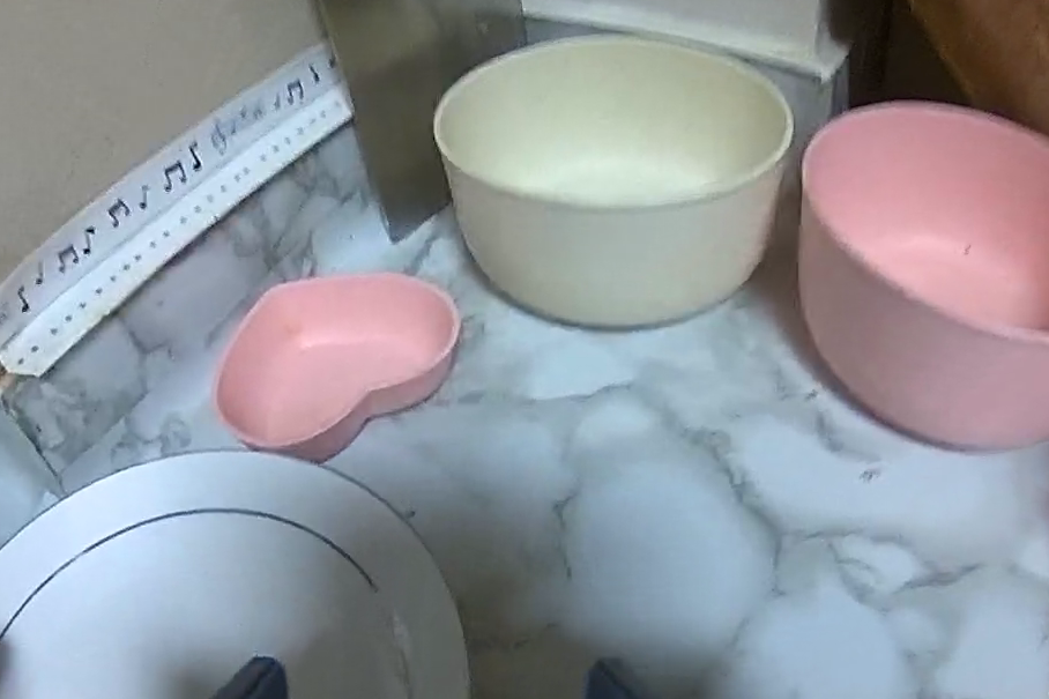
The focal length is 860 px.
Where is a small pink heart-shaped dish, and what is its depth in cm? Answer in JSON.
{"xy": [335, 361], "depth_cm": 27.5}
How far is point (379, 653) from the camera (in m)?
0.213
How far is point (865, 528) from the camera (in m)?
0.211
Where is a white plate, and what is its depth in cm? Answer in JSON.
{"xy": [185, 569], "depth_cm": 23.7}
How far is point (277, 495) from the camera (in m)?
0.238
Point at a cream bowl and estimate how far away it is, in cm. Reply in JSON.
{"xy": [612, 176], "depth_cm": 31.1}
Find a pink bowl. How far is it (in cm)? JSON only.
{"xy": [971, 280], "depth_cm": 24.8}
